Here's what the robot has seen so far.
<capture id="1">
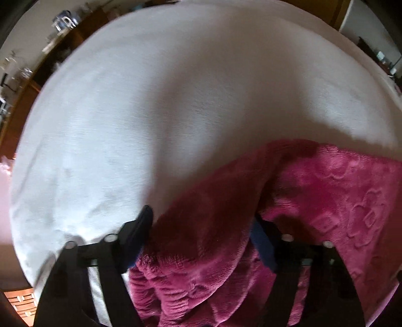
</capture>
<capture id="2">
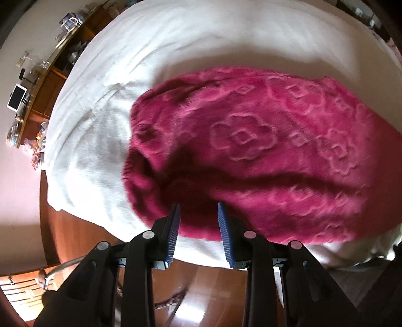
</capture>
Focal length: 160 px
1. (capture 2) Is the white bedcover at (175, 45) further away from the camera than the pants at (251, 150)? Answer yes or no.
Yes
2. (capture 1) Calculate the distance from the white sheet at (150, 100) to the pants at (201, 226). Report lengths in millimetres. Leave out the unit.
104
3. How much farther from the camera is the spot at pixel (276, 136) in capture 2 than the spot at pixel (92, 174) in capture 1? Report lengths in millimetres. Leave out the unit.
60
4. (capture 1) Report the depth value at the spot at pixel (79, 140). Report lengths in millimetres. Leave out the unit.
123
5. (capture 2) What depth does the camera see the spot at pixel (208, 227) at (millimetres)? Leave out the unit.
171
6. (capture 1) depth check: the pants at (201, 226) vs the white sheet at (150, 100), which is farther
white sheet
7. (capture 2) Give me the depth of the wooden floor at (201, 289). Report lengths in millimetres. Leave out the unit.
756
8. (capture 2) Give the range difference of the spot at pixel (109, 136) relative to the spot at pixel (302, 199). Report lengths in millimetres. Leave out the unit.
122
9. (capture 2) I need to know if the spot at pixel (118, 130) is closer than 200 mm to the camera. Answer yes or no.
No
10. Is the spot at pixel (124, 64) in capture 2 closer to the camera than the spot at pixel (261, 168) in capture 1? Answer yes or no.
No
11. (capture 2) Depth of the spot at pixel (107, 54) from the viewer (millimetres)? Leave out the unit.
279
